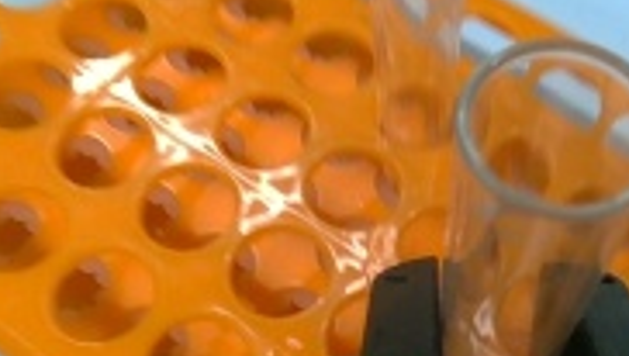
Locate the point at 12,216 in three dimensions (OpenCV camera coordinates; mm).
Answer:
(-57, 8, 152)

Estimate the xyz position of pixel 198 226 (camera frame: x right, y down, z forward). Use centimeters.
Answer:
(-2.2, 1.0, 14.8)

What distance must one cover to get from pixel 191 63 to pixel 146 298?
0.054 m

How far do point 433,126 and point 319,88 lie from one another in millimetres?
29

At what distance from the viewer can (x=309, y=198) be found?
0.148 m

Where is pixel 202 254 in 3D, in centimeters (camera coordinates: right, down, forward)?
(-2.0, 1.4, 14.2)

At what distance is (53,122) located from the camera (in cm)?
15.9

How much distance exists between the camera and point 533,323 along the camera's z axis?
0.071 meters

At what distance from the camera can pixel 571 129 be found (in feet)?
0.224

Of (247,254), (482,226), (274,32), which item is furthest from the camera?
(274,32)

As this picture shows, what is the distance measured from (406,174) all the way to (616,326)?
0.242 feet

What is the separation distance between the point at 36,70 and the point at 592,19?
15.8cm

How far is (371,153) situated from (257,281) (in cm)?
3.4

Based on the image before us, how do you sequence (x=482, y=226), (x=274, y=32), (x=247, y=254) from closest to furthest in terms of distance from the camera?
(x=482, y=226) → (x=247, y=254) → (x=274, y=32)

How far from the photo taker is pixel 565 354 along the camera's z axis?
0.082 metres

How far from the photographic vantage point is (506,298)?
68 mm

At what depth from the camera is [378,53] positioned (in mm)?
130

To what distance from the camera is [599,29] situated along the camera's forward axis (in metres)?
0.227

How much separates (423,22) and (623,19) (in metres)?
0.135

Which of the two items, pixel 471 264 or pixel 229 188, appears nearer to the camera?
pixel 471 264

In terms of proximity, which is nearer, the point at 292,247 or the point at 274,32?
the point at 292,247

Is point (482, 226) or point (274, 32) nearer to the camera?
point (482, 226)

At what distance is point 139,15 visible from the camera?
0.575 ft
